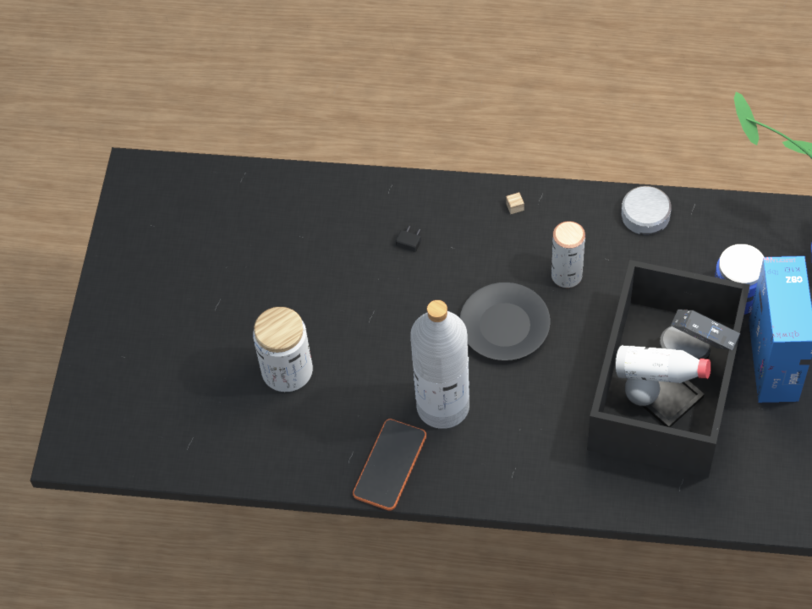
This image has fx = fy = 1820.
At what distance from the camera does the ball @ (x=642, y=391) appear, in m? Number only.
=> 2.94
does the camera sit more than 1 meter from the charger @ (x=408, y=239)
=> yes
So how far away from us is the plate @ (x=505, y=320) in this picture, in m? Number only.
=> 3.09
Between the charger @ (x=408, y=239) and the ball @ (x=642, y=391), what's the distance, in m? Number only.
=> 0.51
